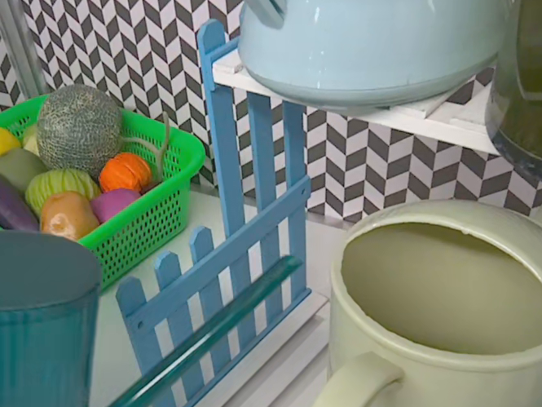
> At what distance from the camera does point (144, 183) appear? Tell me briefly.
Along the camera's viewing axis, point (144, 183) is 25.8 in out.
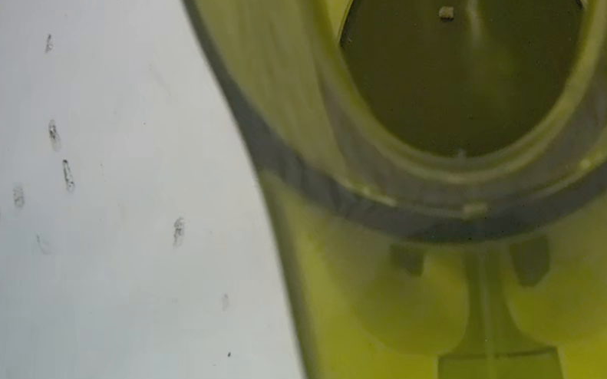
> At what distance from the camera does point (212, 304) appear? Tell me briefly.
Along the camera's viewing axis, point (212, 304) is 8.2 in out.
